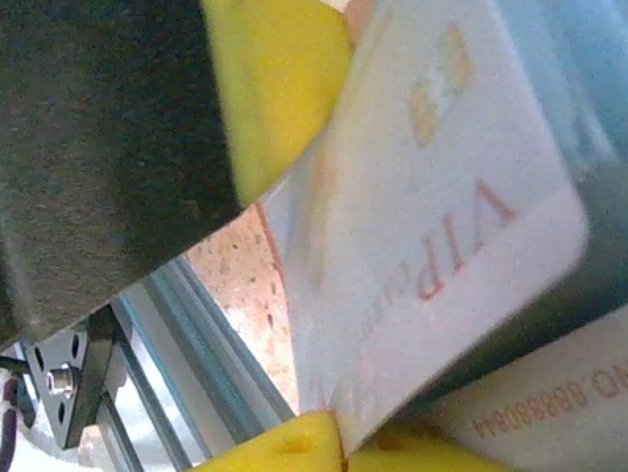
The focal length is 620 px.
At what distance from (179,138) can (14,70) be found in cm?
2.2

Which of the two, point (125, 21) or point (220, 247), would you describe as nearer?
point (125, 21)

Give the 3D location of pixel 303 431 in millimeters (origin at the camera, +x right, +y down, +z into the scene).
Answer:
(-1, 26, 84)

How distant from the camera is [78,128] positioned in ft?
0.26

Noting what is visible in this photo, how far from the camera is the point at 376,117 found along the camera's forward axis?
0.295ft

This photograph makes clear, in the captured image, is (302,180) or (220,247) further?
(220,247)

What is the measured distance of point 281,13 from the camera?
0.09 metres

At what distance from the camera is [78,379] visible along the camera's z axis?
0.23 m

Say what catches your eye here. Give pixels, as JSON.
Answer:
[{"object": "white VIP card", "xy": [444, 194]}]

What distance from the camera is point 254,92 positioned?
8.9 cm

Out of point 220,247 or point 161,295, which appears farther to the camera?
point 161,295

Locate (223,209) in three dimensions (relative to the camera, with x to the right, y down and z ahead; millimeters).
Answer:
(-13, -4, 90)

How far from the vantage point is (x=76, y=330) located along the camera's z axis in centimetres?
23.2

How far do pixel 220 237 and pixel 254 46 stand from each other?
0.09 m

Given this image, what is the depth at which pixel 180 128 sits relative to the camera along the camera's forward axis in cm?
8.5

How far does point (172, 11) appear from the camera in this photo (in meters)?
0.08
